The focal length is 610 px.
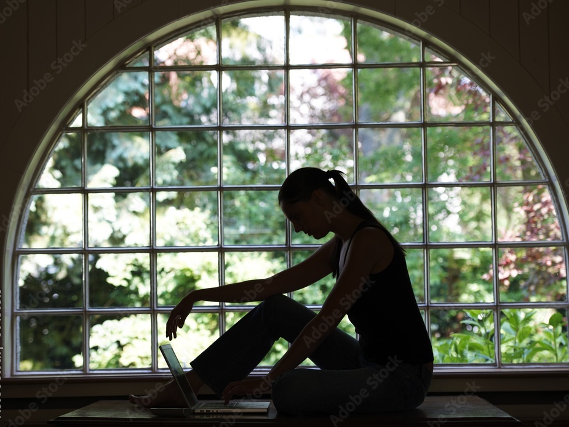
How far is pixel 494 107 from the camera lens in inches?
114

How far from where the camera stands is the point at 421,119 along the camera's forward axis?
293 cm

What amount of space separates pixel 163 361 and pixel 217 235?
25.6 inches

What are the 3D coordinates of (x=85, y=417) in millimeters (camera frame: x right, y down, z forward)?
(-711, 727, 2167)

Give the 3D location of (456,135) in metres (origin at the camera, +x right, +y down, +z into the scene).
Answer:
(0.83, -0.38, 2.92)

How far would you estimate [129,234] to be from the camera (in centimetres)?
292

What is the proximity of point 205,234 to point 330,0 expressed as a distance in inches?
49.6

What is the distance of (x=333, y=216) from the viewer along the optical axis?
90.4 inches

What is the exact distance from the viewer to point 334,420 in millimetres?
2034

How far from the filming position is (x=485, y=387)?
273cm

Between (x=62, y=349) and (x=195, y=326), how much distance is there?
65cm

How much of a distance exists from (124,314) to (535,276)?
1.97 meters

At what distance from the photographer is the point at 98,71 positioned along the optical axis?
2.84 meters

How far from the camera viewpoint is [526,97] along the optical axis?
279 cm

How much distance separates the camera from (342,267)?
2.36 metres

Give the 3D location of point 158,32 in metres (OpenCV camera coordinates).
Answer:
(-0.60, -0.86, 2.88)

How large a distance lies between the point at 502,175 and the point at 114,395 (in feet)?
6.83

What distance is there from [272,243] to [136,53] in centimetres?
113
